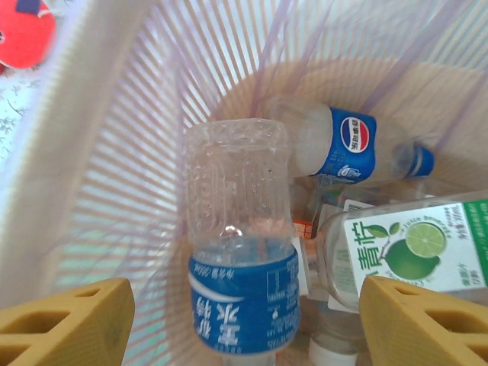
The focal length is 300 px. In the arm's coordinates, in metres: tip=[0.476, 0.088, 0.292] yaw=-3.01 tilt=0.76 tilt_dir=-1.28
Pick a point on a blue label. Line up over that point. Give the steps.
Blue label: pixel (244, 281)
Spot straight below the gripper: (264, 284)
Gap right in the image ~ -0.010 m
Gap up in the image ~ 0.001 m
Image right, in the arm's axes = (cos(yaw), sin(yaw)) = (cos(-3.01), sin(-3.01)) = (-0.991, -0.131)
Image up, in the arm's axes = (-sin(yaw), cos(yaw)) = (0.131, -0.991)
Move = gap right * image right + gap up * image up = -0.010 * (-0.991, -0.131) + 0.001 * (0.131, -0.991) = (0.010, 0.000) m
Target = tip + move = (0.476, 0.088) + (0.010, 0.000) = (0.486, 0.088) m
Length of the move = sqrt(0.010**2 + 0.000**2) = 0.010 m
Lined up to begin with (within 0.02 m)? 0.010 < 0.02, so yes
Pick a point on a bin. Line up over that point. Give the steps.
Bin: pixel (99, 175)
Spot straight below the gripper: (264, 284)
Gap right in the image ~ -0.051 m
Gap up in the image ~ 0.039 m
Image right, in the arm's axes = (cos(yaw), sin(yaw)) = (cos(-3.01), sin(-3.01)) = (-0.991, -0.131)
Image up, in the arm's axes = (-sin(yaw), cos(yaw)) = (0.131, -0.991)
Move = gap right * image right + gap up * image up = -0.051 * (-0.991, -0.131) + 0.039 * (0.131, -0.991) = (0.056, -0.032) m
Target = tip + move = (0.476, 0.088) + (0.056, -0.032) = (0.532, 0.056) m
Length of the move = sqrt(0.056**2 + (-0.032)**2) = 0.064 m
Lined up to begin with (within 0.02 m)? 0.064 >= 0.02, so no
